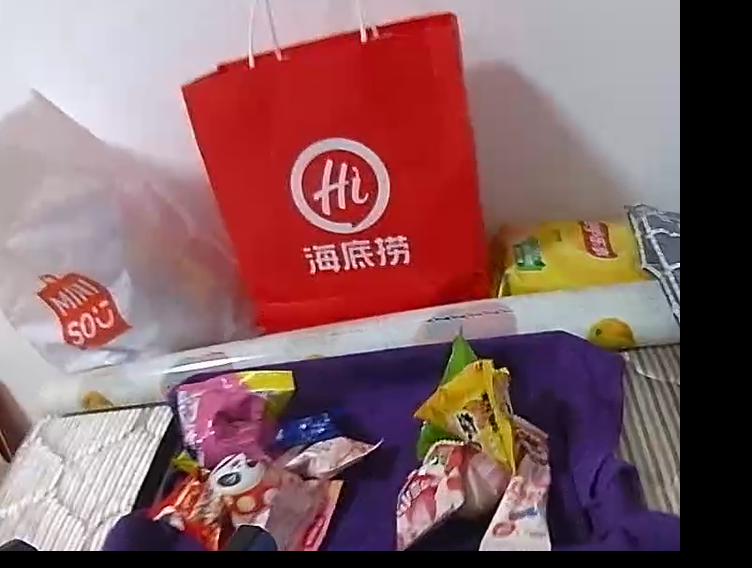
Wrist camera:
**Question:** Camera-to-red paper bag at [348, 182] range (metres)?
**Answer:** ~0.472 m

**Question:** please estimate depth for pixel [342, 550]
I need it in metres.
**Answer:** ~0.339 m

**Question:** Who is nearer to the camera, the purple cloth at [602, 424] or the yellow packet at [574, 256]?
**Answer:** the purple cloth

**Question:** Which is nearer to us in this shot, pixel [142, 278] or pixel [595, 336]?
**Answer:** pixel [595, 336]

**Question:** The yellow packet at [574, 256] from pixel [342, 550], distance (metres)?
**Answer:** ~0.334 m

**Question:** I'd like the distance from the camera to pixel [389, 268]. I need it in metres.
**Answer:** ~0.504 m

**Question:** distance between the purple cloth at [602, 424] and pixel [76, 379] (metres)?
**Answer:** ~0.505 m

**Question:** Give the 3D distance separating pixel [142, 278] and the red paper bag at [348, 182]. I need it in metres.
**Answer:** ~0.208 m

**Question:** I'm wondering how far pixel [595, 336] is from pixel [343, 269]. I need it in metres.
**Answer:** ~0.225 m

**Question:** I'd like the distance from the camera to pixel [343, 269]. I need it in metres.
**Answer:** ~0.517 m

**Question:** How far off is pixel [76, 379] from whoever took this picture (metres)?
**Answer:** ~0.560 m

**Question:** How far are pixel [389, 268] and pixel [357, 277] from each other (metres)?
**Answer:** ~0.031 m

